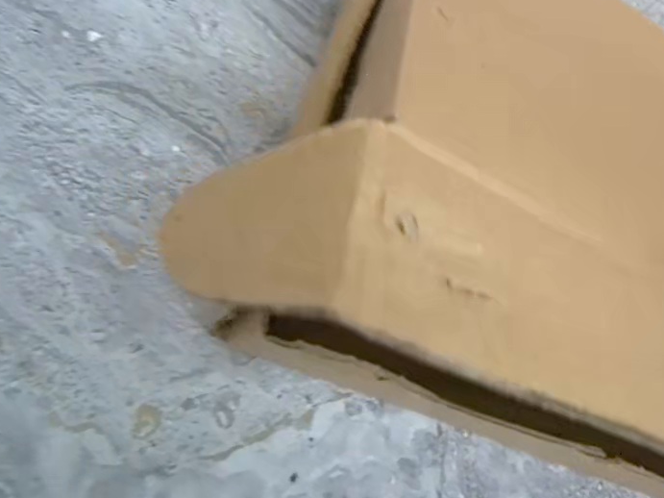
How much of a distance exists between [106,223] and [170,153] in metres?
0.028

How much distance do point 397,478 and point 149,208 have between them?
114mm

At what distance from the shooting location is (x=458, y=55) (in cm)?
16.2

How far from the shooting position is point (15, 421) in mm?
196

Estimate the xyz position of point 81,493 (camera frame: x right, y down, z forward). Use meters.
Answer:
(-0.062, 0.059, 0.196)

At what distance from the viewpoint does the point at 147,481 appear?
0.662 feet

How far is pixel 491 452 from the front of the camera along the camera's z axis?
0.235 m

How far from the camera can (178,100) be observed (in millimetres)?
232

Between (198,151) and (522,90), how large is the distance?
113 mm

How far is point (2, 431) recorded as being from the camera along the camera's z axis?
195mm

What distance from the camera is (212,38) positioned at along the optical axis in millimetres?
242

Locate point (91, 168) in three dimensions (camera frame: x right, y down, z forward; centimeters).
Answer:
(-6.9, -2.4, 21.8)

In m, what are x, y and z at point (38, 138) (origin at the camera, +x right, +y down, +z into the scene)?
(-0.082, -0.031, 0.216)

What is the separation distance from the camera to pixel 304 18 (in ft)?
0.839

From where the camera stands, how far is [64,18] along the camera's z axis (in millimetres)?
228

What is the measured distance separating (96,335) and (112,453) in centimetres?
3.1

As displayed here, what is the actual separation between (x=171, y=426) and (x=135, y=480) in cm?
1.5
